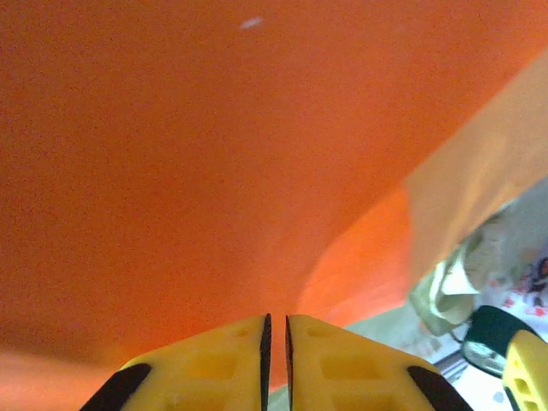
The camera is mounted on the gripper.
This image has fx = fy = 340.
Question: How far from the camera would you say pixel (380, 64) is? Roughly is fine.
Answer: approx. 13 cm

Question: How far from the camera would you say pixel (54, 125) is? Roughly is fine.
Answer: approx. 8 cm

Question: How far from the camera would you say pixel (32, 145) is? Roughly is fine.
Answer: approx. 8 cm

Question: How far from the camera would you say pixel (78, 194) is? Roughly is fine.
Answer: approx. 9 cm

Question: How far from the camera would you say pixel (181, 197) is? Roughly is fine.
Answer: approx. 11 cm

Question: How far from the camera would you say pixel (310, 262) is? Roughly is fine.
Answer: approx. 16 cm

